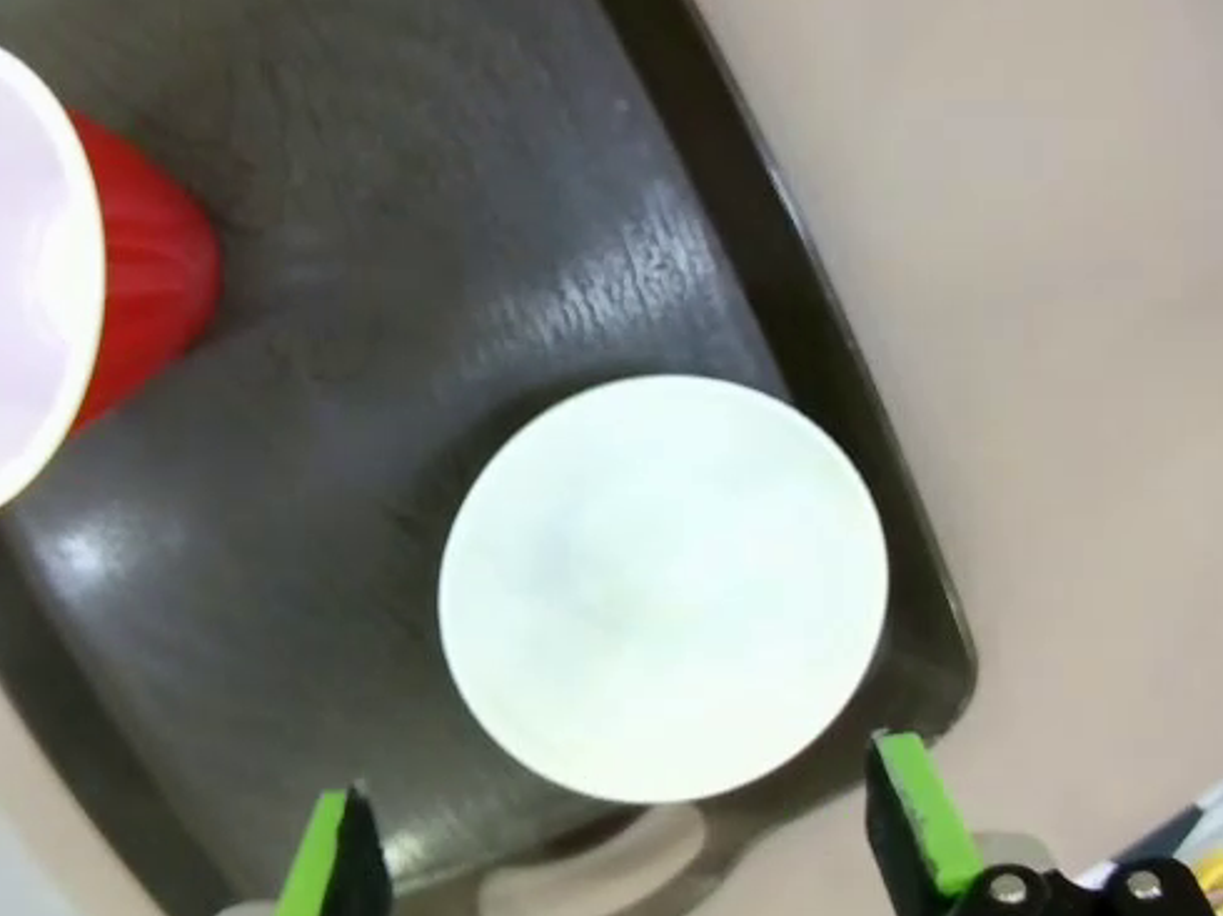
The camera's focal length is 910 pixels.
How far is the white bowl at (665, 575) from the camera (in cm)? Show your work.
Real span ~ 11.0 cm
Opposite edges: (440, 590), (887, 590)
Apparent span = 887 - 440 = 447 px
Depth = focal length * real span / apparent span = 910 * 11.0 / 447 = 22.4 cm
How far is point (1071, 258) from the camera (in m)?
0.260
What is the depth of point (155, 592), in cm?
26.3
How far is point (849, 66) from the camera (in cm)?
24.7
